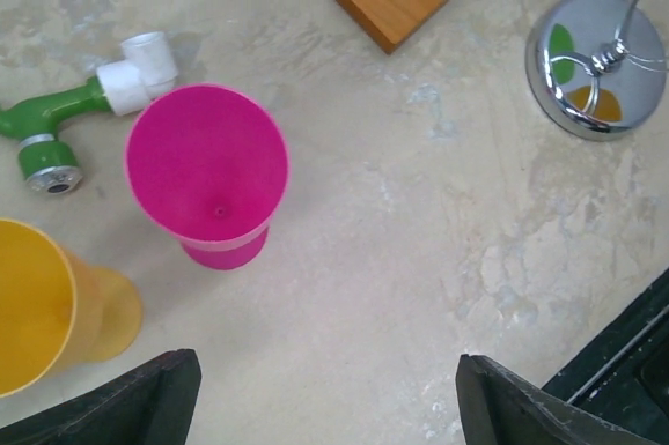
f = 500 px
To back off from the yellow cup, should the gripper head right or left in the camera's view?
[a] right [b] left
[a]

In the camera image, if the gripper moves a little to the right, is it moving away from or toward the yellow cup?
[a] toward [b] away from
[b]

